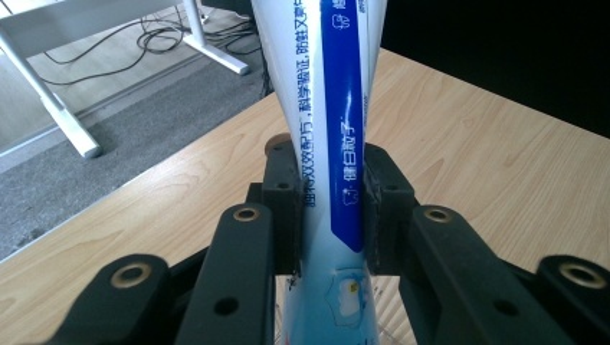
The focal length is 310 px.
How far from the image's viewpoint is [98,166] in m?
1.140

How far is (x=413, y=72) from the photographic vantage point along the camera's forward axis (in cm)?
42.4

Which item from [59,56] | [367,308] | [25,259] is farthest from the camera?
[59,56]

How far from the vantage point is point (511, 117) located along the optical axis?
0.367 metres

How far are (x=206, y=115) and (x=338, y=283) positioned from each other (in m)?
1.325

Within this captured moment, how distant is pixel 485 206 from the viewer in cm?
28.8

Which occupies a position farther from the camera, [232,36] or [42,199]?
[232,36]

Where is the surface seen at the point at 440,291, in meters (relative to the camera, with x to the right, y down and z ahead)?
(0.026, 0.023, 0.061)

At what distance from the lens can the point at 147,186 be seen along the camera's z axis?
30.7cm

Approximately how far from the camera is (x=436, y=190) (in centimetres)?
30.0

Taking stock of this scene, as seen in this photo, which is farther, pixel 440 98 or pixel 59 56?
pixel 59 56

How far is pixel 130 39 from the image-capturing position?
1.702 m

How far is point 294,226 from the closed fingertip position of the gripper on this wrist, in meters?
0.034

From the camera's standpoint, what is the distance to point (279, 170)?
0.090 m

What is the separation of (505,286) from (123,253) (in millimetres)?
284

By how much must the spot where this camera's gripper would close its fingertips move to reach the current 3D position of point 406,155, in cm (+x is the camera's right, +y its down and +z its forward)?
(9.7, -2.0, 21.7)

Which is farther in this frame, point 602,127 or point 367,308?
point 602,127

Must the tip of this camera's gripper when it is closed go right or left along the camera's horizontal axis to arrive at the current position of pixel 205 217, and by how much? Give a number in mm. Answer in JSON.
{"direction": "left", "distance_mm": 101}

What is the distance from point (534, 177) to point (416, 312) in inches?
12.26

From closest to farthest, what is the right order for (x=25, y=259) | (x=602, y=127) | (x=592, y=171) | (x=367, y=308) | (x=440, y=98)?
(x=367, y=308) < (x=25, y=259) < (x=592, y=171) < (x=440, y=98) < (x=602, y=127)

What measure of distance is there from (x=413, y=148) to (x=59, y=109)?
1.471 metres

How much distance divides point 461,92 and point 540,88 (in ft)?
0.464

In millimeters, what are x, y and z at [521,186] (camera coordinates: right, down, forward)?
(211, 13, 302)

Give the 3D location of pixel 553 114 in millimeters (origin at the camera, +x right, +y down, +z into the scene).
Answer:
(361, -85, 451)

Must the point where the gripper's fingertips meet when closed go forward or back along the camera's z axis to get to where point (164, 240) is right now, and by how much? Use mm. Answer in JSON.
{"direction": "forward", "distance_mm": 158}

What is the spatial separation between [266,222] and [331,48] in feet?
0.163

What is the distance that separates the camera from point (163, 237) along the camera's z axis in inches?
10.68
